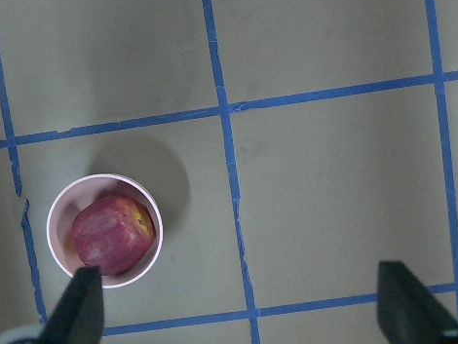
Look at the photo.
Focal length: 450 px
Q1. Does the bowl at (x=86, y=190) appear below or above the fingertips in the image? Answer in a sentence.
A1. The bowl at (x=86, y=190) appears above the fingertips in the image.

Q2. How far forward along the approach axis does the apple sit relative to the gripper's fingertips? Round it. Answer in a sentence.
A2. The approach-axis offset between the TCP and the apple is 12 inches.

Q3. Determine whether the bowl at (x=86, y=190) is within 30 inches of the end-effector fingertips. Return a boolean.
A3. True

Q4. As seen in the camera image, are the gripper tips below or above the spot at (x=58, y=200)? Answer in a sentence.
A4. In the camera image, the gripper tips are below the spot at (x=58, y=200).

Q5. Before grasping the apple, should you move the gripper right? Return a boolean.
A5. False

